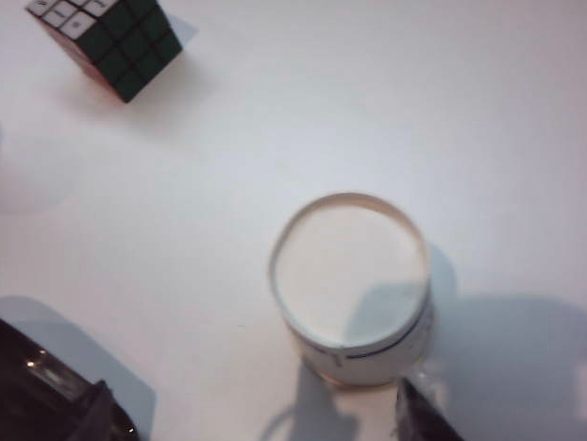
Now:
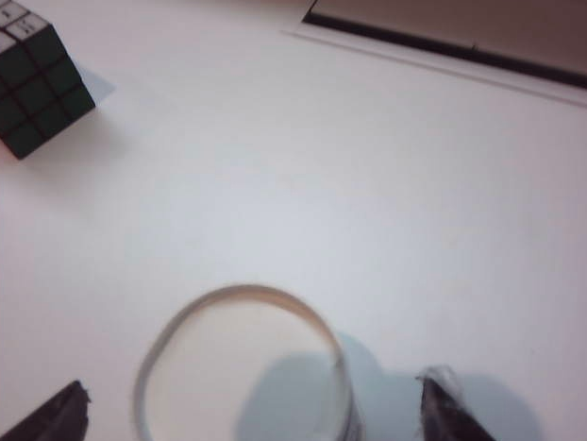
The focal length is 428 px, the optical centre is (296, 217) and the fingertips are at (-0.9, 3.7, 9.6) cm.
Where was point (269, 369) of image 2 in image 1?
[366, 255]
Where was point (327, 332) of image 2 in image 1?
[410, 226]
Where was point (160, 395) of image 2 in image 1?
[288, 274]
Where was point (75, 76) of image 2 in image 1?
[165, 23]
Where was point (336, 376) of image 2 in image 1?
[418, 258]
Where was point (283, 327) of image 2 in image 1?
[375, 224]
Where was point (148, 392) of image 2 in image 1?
[278, 272]
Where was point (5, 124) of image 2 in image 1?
[113, 72]
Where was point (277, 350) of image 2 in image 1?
[372, 241]
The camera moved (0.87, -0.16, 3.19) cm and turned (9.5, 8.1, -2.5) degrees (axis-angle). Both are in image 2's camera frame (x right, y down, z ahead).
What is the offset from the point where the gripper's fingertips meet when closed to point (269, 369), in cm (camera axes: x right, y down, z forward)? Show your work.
In image 1: (366, 255)
Lens distortion: small
Without the rotation = (366, 255) rotated by (-9.5, -8.1, 2.5) degrees = (303, 329)
Parallax in y = 329 - 369 = -40 px
Pixels from centre = 329 - 217 = 112 px
Depth = (focal length * move down - pixels from centre * move ahead) / parallax = (428 * (-0.16) - 112 * 3.19) / (-40) = (-68.48 - 357.28) / (-40) = -425.76 / (-40) = 10.6 cm
Right of the camera = (x - centre x) * depth / focal length = (269 - 296) * 10.6 / 428 = -0.7 cm
Down from the camera = (y - centre y) * depth / focal length = (369 - 217) * 10.6 / 428 = 3.8 cm
Offset = (right, down, depth) - fingertips = (-0.7, 3.8, 10.6) - (-0.9, 3.7, 9.6) = (0.2, 0.1, 1.0) cm
Between the fingers? maybe
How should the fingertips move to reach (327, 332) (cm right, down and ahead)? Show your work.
In image 1: (410, 226)
Lens distortion: small
Without the rotation = (410, 226) rotated by (-9.5, -8.1, 2.5) degrees = (346, 300)
Parallax in y = 300 - 332 = -32 px
Pixels from centre = 300 - 217 = 83 px
Depth = (focal length * move down - pixels from centre * move ahead) / parallax = (428 * (-0.16) - 83 * 3.19) / (-32) = (-68.48 - 264.77) / (-32) = -333.25 / (-32) = 10.4 cm
Right of the camera = (x - centre x) * depth / focal length = (327 - 296) * 10.4 / 428 = 0.8 cm
Down from the camera = (y - centre y) * depth / focal length = (332 - 217) * 10.4 / 428 = 2.8 cm
Offset = (right, down, depth) - fingertips = (0.8, 2.8, 10.4) - (-0.9, 3.7, 9.6) = (1.7, -0.9, 0.8) cm
Between the fingers? maybe
